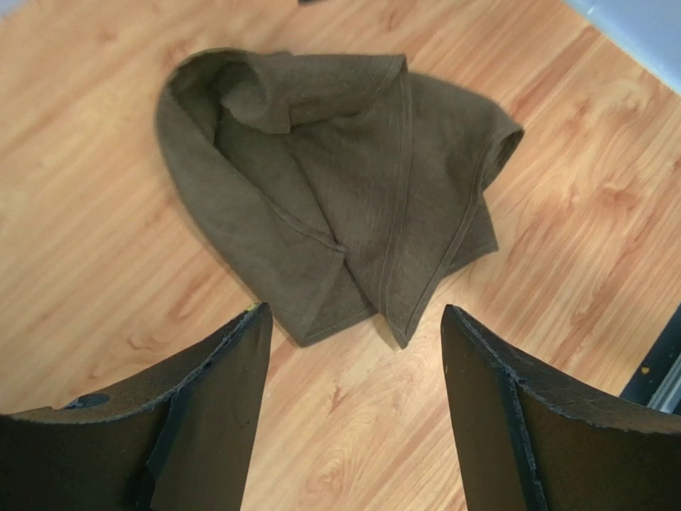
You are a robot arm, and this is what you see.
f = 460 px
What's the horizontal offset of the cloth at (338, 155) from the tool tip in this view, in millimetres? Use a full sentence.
The left/right displacement of the cloth at (338, 155) relative to the tool tip is 22 mm to the left.
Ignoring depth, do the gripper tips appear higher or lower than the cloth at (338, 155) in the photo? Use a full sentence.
In the photo, the gripper tips appear lower than the cloth at (338, 155).
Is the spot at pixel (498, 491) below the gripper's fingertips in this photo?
Yes.
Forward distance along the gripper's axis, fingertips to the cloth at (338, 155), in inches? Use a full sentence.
The forward distance from the fingertips along the gripper's axis to the cloth at (338, 155) is 11.4 in.
